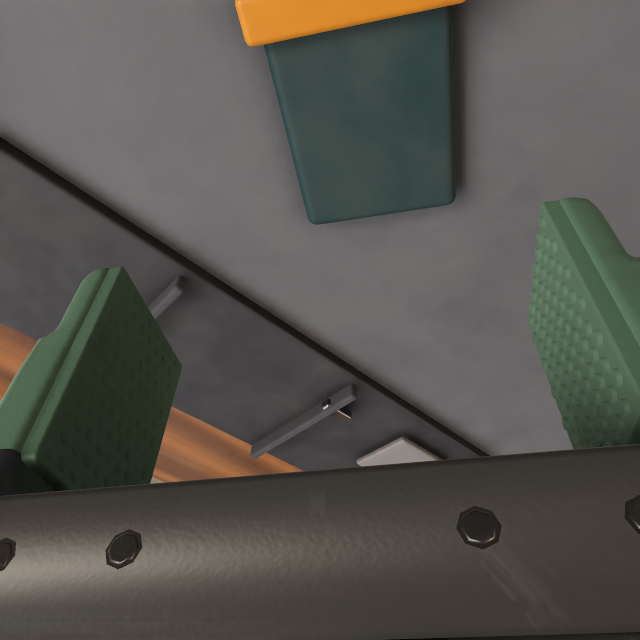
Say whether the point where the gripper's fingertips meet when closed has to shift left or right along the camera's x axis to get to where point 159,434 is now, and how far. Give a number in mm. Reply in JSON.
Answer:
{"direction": "left", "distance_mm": 44}

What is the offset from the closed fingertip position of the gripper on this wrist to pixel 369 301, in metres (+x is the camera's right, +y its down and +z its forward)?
(0.026, -0.005, 0.187)

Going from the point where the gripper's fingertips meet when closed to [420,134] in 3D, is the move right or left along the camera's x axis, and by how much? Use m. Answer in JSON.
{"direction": "right", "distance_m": 0.041}

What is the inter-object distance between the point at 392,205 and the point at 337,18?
3.52 inches

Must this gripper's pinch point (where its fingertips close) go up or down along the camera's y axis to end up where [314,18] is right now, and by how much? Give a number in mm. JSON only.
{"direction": "up", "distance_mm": 106}

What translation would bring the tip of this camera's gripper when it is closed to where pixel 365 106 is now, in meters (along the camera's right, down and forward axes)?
(0.016, -0.085, 0.094)

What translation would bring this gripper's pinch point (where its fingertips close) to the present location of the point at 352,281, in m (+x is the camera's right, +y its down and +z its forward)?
(0.015, -0.017, 0.176)

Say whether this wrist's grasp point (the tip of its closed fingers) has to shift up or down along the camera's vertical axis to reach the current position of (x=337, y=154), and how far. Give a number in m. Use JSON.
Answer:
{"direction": "up", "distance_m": 0.070}

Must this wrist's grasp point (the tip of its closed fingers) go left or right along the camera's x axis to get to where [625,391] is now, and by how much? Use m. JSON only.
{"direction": "right", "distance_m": 0.043}

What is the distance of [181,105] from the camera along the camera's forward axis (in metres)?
0.237

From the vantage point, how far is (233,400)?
0.378 m

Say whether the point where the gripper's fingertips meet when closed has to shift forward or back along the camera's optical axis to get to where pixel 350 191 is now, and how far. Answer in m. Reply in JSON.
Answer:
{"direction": "forward", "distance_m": 0.123}

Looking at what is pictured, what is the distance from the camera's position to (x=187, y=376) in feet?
1.180

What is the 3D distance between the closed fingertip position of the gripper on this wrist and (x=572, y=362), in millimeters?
56

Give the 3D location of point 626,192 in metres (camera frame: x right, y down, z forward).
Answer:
(0.152, -0.063, 0.261)

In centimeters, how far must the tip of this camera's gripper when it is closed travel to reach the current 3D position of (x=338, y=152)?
13.0

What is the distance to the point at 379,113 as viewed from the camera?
0.227 m

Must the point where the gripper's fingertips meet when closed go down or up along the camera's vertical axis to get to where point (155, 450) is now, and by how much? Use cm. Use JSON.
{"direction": "down", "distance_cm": 3.8}

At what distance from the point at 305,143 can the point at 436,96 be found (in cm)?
6.0

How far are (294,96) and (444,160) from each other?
0.074 metres
